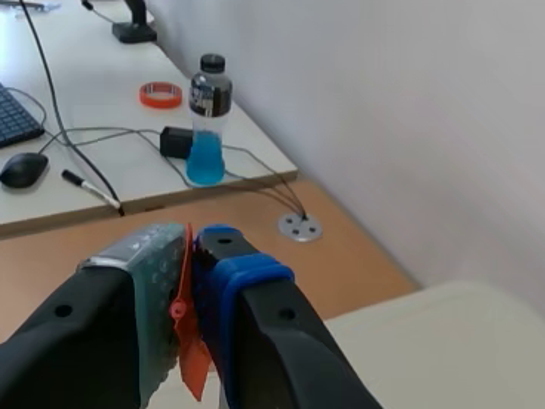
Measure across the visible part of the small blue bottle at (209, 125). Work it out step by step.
Actual size ≈ 22.7 cm
Edges: (207, 186), (213, 55)
Apparent size = sqrt((213 - 207)^2 + (186 - 55)^2) = 131 px
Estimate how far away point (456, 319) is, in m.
0.528
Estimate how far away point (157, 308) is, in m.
0.114
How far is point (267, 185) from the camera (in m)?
1.063
